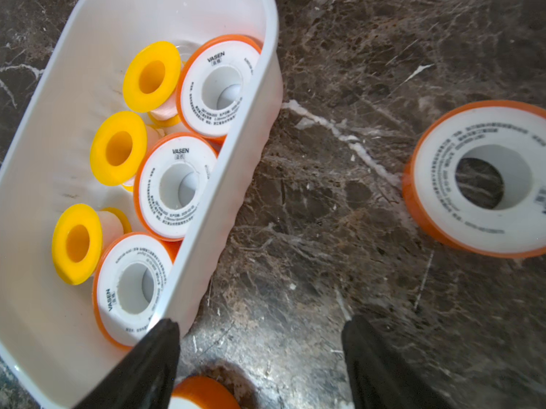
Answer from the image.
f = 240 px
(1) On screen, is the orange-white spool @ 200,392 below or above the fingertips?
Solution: The orange-white spool @ 200,392 appears below the fingertips in the photo.
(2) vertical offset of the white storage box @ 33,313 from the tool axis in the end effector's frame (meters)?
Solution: Move 0.058 m down.
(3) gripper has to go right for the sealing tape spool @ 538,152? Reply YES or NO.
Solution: YES
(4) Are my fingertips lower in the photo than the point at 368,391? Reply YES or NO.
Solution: NO.
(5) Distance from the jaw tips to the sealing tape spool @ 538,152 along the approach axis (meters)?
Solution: Approximately 0.048 m.
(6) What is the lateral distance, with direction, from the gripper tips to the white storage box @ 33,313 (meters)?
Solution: 0.157 m left.
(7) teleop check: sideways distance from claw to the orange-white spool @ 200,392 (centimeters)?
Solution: Maybe 3.8 cm left.
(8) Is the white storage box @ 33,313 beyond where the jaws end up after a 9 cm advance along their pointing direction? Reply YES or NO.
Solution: NO
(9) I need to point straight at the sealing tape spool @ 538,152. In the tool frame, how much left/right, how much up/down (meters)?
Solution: Shift 0.130 m right and 0.052 m up.
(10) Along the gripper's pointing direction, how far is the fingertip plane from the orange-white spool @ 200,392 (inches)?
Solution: 0.8 in more.
